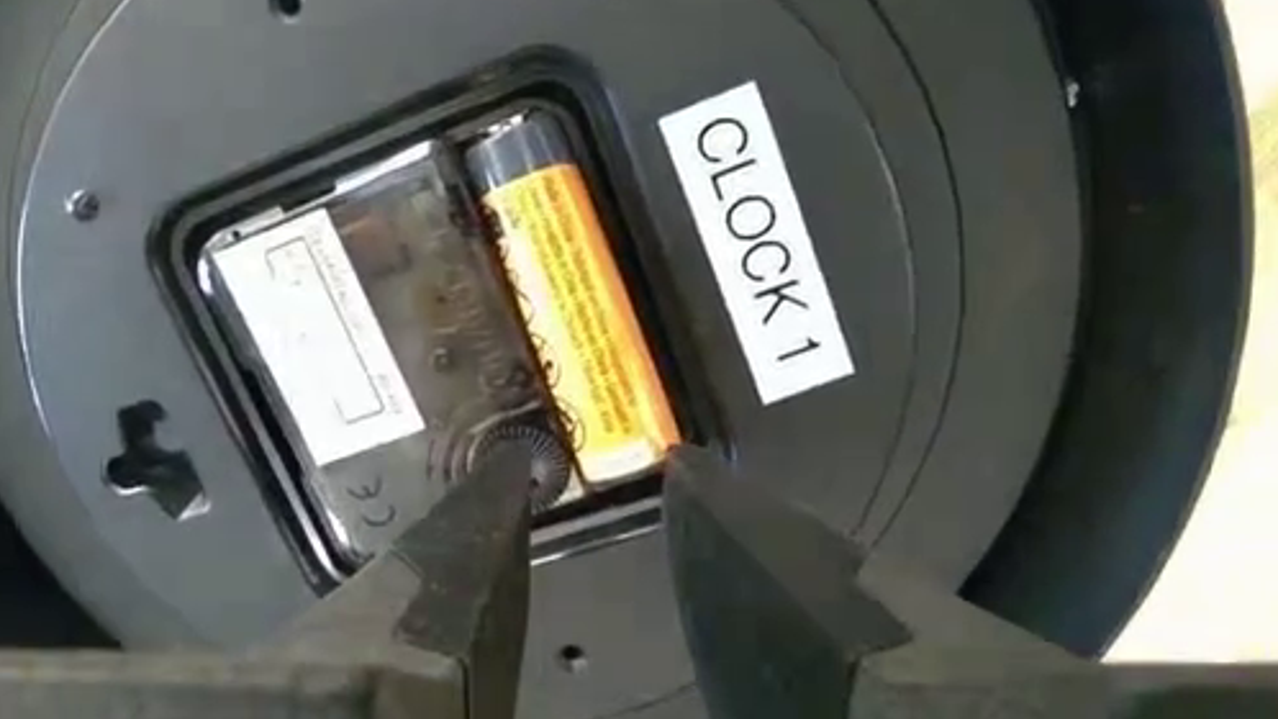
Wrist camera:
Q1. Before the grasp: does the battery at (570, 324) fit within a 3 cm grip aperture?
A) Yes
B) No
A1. A)

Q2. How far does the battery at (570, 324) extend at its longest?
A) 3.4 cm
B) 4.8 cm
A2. B)

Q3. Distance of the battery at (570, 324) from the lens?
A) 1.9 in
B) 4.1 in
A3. B)

